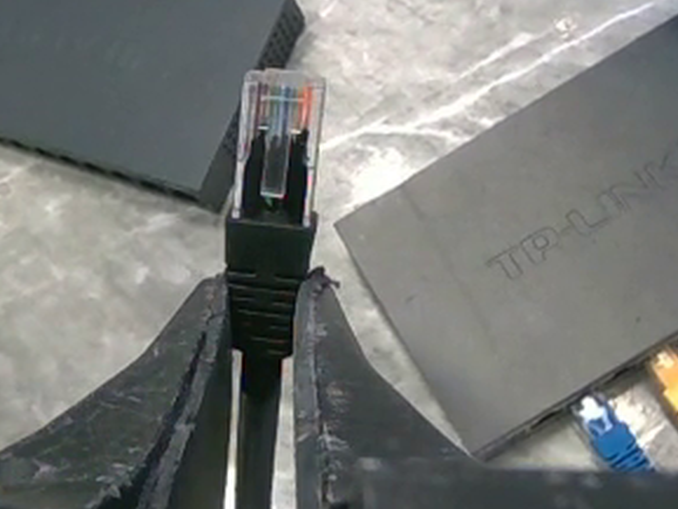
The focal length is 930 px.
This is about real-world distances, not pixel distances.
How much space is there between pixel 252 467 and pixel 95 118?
28.1 centimetres

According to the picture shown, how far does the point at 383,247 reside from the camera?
0.34 m

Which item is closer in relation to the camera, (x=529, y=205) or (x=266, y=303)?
(x=266, y=303)

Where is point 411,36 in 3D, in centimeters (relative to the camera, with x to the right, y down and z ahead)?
(3.2, -9.5, 40.0)

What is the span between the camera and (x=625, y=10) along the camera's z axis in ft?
1.25

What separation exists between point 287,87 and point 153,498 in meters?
0.07

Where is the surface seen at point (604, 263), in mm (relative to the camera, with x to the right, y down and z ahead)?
(90, 3, 321)

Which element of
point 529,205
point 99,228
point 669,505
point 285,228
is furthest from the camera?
point 99,228

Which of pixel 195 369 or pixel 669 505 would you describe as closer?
pixel 669 505

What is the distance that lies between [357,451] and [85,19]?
1.242ft

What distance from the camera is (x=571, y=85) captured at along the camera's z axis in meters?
0.35

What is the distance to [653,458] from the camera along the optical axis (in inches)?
12.62

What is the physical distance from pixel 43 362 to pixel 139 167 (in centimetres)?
9.2

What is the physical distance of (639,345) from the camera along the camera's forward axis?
1.016 feet

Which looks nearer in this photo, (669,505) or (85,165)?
(669,505)

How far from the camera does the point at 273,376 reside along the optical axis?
0.15 m

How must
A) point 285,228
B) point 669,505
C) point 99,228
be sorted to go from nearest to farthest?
point 669,505
point 285,228
point 99,228

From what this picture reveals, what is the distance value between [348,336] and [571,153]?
0.787 ft

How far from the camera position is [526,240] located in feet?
1.08

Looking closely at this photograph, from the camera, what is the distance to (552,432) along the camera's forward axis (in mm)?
332

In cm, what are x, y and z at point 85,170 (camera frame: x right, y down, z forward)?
(-11.6, -3.9, 41.7)

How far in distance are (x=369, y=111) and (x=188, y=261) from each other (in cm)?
10.0

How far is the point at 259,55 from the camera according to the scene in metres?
0.39
